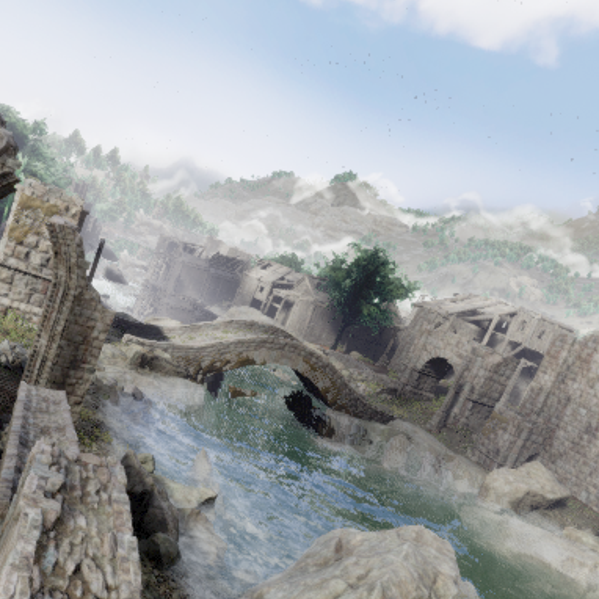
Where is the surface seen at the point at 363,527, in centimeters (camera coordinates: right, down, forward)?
(261, 971, 2084)

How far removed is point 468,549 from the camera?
21.5m

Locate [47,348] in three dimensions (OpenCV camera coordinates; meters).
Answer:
(-6.83, 1.37, 12.79)

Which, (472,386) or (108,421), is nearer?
(108,421)

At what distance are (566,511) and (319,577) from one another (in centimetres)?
2269

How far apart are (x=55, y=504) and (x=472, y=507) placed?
2614 cm

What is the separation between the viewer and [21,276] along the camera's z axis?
21431mm

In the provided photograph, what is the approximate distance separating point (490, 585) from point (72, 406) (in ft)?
56.2

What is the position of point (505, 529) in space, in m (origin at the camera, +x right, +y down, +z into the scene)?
(9.33, 10.67, 23.47)

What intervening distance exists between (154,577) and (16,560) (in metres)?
7.88

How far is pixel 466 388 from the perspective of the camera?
37.5 meters

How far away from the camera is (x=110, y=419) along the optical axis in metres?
17.1

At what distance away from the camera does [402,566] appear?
10773 mm

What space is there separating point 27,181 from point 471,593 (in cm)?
2275

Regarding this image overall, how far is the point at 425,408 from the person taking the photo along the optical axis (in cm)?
4024

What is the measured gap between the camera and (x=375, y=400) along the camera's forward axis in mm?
39895

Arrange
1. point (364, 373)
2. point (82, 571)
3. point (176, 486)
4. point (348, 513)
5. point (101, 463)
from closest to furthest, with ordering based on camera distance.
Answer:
point (82, 571), point (101, 463), point (176, 486), point (348, 513), point (364, 373)

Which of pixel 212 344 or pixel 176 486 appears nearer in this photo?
pixel 176 486

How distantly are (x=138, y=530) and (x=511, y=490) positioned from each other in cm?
2229

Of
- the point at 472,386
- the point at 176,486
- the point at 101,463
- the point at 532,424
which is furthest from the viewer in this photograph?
the point at 472,386

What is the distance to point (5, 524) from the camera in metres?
4.05

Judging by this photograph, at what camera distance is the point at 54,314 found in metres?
12.7

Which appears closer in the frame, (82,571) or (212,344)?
(82,571)
